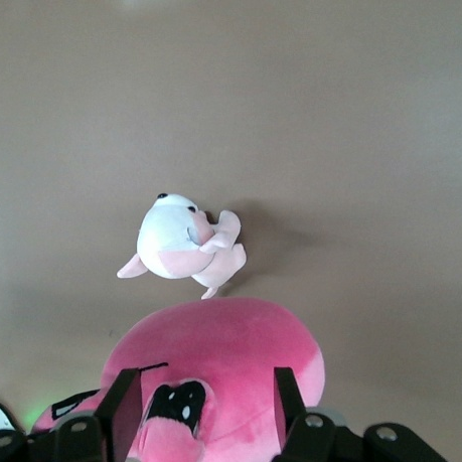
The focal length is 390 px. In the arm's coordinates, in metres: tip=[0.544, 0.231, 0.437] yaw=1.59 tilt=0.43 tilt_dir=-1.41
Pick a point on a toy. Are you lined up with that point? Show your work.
Toy: at (229, 377)
Spot straight below the gripper: (259, 328)
Offset right in the image ≈ -0.005 m
Offset up in the image ≈ -0.017 m
Image right, in the arm's axes = (cos(yaw), sin(yaw)) = (cos(1.59), sin(1.59)) = (-0.019, 1.000)
Image up, in the arm's axes = (-sin(yaw), cos(yaw)) = (-1.000, -0.019)
Move = offset right · image right + offset up · image up = -0.005 · (-0.019, 1.000) + (-0.017) · (-1.000, -0.019) = (0.017, -0.005) m
New position = tip + move = (0.544, 0.231) + (0.017, -0.005) = (0.561, 0.226) m
Length of the move = √(0.017² + (-0.005)²) = 0.018 m
Lined up (within 0.02 m)? 0.018 < 0.02, so yes
